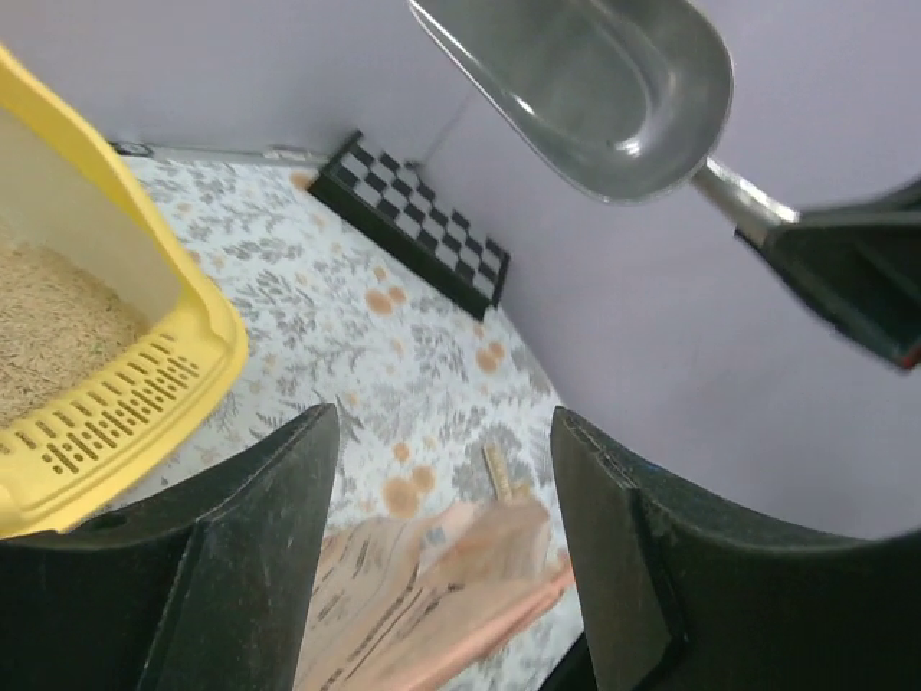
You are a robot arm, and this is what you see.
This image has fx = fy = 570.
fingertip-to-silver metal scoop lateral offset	7.2 cm to the right
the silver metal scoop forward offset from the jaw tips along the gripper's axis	16.2 cm
